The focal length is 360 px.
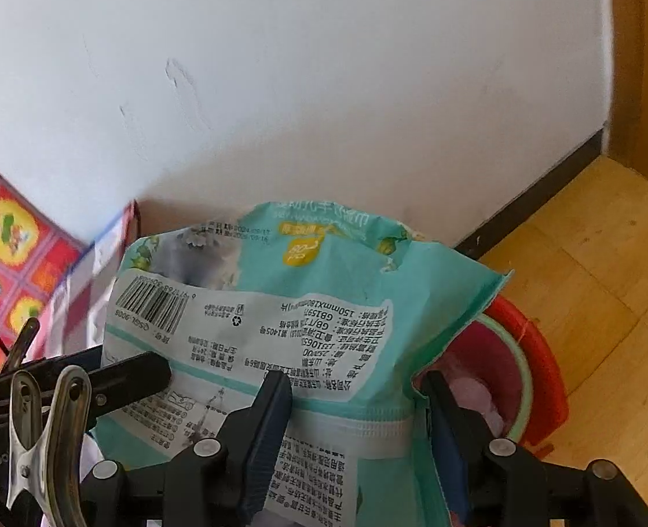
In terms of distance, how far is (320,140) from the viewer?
0.581 meters

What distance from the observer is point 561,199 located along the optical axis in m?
0.990

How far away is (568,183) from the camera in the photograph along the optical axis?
1.002 metres

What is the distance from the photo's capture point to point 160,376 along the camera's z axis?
0.149 meters

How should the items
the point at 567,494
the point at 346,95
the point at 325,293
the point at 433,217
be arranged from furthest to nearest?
the point at 433,217, the point at 346,95, the point at 325,293, the point at 567,494

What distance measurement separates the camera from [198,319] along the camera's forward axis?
0.151 metres

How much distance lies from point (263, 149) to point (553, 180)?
903 mm

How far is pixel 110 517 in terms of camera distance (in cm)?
4.9

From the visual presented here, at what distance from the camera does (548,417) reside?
0.356 meters

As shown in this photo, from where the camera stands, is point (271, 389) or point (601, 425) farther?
point (601, 425)

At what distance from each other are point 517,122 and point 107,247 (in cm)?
87.6

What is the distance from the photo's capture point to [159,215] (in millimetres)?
557

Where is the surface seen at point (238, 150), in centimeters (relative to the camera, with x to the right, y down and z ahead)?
(-13.9, -18.1, 54.2)

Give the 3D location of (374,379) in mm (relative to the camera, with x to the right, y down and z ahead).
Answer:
(14, 33, 97)

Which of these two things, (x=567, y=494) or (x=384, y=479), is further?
(x=384, y=479)

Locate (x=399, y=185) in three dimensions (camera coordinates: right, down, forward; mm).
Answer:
(154, -162, 719)

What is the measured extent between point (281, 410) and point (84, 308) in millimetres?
419

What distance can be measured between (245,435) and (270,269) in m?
0.075

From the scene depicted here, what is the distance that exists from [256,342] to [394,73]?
22.10 inches

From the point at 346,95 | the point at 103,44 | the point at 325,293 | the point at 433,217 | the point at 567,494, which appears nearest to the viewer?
the point at 567,494

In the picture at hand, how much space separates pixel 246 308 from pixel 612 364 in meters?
0.987

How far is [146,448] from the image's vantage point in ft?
0.437

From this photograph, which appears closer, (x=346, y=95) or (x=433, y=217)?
(x=346, y=95)
